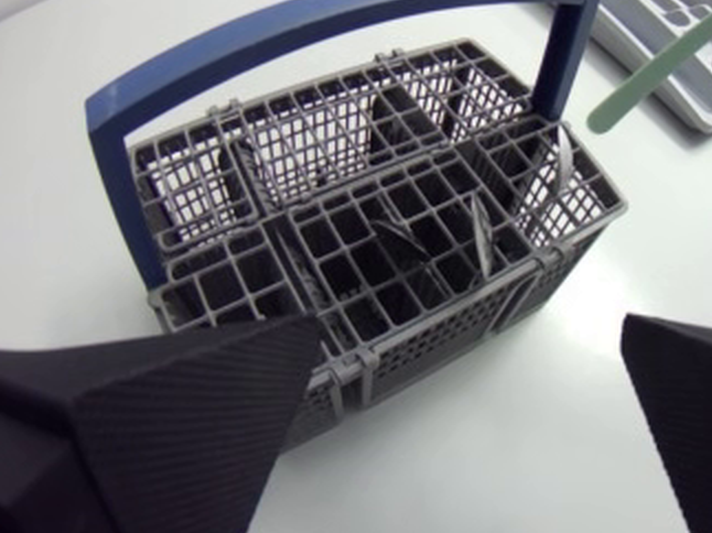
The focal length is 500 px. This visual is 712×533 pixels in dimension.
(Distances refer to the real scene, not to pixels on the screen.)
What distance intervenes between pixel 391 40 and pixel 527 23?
0.168 metres

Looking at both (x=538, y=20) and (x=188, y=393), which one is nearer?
(x=188, y=393)

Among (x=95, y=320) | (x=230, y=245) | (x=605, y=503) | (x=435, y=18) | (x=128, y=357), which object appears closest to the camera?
(x=128, y=357)

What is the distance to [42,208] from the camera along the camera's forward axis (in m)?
0.361

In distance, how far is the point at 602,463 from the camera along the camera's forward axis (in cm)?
27.4

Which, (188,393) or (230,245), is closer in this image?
(188,393)

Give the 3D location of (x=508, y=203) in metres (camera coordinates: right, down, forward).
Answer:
(0.076, -0.031, 0.241)

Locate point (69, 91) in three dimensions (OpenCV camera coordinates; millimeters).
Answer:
(-300, -159, 424)

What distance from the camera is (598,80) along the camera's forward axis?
448mm

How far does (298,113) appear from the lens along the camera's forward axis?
0.245 metres

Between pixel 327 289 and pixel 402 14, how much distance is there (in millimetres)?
108

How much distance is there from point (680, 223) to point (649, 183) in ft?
0.154

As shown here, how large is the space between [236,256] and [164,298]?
3.6cm

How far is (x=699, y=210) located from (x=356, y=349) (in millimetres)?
363

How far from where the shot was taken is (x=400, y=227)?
0.703 feet

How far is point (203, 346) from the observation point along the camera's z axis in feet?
0.240

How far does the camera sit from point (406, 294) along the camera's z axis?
202mm

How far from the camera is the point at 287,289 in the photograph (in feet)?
0.659

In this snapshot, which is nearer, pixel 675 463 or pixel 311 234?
pixel 675 463

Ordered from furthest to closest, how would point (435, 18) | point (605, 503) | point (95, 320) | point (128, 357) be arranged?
point (435, 18) > point (95, 320) > point (605, 503) > point (128, 357)

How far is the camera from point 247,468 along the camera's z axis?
8.5cm

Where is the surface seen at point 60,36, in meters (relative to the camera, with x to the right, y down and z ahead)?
(-0.366, -0.245, 0.470)

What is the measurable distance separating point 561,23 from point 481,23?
1.077 ft
